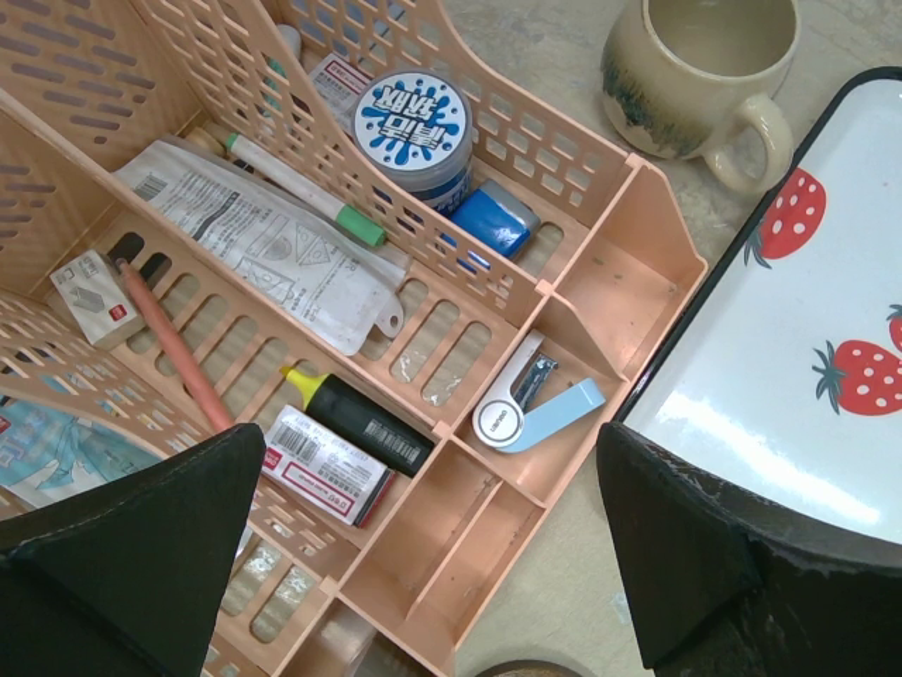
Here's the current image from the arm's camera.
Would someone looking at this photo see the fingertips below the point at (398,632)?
No.
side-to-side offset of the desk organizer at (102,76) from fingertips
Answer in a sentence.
The left/right displacement of the desk organizer at (102,76) relative to the tool tip is 177 mm left.
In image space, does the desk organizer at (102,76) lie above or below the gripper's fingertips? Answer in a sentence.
In the picture, the desk organizer at (102,76) is above the gripper's fingertips.
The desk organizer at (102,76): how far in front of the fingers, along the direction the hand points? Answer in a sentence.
The fingertips would draw level with the desk organizer at (102,76) after a forward move of 214 mm.
